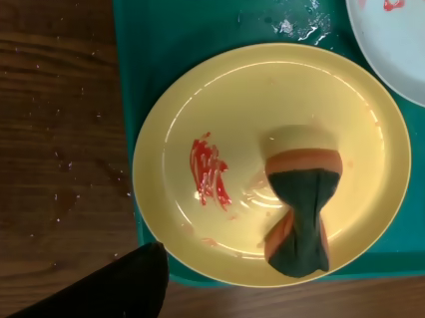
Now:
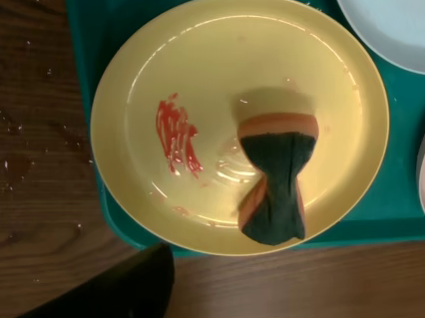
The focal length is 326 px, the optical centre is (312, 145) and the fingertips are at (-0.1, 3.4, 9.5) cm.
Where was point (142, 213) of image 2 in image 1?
[173, 244]
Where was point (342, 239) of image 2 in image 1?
[367, 272]
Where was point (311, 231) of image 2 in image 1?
[336, 263]
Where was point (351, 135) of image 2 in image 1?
[374, 169]
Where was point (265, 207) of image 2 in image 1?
[292, 240]
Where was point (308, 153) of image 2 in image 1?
[333, 187]
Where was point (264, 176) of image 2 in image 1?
[291, 210]
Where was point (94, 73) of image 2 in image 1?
[137, 116]
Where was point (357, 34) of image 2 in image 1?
[378, 75]
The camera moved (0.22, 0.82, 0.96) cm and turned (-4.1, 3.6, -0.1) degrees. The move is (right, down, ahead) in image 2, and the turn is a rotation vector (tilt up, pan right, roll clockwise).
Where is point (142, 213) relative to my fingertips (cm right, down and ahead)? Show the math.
Same point in image 1: (173, 244)
Lens distortion: small
With the camera's turn undone = (173, 244) rotated by (4.1, -3.6, 0.1) degrees = (151, 221)
Shift in x = 151 - 142 = 9 px, too small to triangulate
Depth by eye ≈ 21.9 cm
Right of the camera ≈ -11.6 cm
Down from the camera ≈ 4.6 cm
Offset = (right, down, depth) - fingertips = (-11.6, 4.6, 21.9) - (-0.1, 3.4, 9.5) = (-11.5, 1.2, 12.4) cm
Between the fingers? no
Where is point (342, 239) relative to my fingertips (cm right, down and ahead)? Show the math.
Same point in image 1: (367, 272)
Lens distortion: small
With the camera's turn undone = (367, 272) rotated by (4.1, -3.6, 0.1) degrees = (345, 245)
Shift in y = 245 - 239 = 6 px, too small to triangulate
Depth by eye ≈ 28.4 cm
Right of the camera = (x - centre x) · depth / focal length = (342 - 312) · 28.4 / 326 = 2.6 cm
Down from the camera = (y - centre y) · depth / focal length = (239 - 145) · 28.4 / 326 = 8.2 cm
Offset = (right, down, depth) - fingertips = (2.6, 8.2, 28.4) - (-0.1, 3.4, 9.5) = (2.7, 4.8, 18.9) cm
Between the fingers? no
